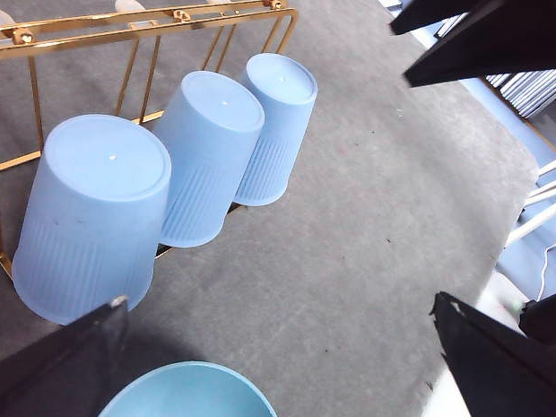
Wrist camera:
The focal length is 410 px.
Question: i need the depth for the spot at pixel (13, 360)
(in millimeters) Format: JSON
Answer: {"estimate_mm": 86}

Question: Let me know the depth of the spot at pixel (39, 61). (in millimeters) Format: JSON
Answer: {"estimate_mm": 398}

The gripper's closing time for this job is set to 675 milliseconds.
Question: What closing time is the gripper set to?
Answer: The gripper's closing time is set to 675 milliseconds.

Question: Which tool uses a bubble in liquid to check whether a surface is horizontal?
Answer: A spirit level uses a bubble to check that.

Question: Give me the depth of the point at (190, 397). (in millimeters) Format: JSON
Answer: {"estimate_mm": 276}

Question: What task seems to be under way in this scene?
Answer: A gripper seems to be placing cups on a rack or taking them off it.

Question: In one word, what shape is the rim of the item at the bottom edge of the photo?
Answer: Round

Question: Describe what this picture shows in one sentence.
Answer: Three light blue plastic cups sit upside down on a gold wire rack on a grey surface, with a round pale blue item and dark gripper parts at the edges.

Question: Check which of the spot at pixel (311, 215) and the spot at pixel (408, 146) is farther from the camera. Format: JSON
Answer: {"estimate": "spot at pixel (408, 146)"}

